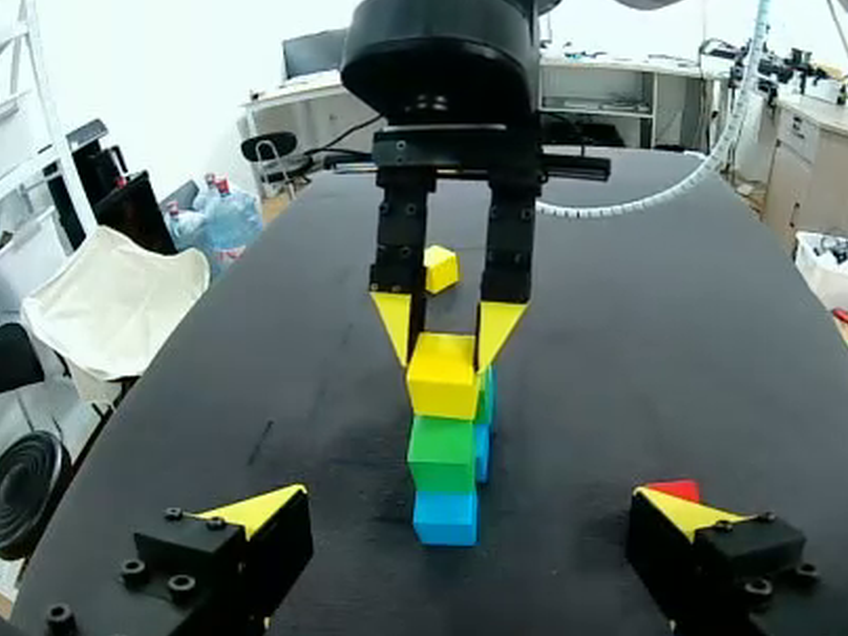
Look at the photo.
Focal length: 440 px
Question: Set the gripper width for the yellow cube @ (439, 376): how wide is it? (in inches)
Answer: Something like 1.3 in.

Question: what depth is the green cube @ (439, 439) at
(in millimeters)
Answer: It's about 215 mm away.

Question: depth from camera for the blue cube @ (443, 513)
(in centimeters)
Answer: I'd estimate 21.1 cm.

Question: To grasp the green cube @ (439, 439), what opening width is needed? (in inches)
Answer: Something like 1.2 in.

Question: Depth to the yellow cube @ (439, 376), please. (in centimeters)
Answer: Somewhere near 20.2 cm.

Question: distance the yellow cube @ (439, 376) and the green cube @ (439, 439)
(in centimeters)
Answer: About 3.5 cm, straight-line.

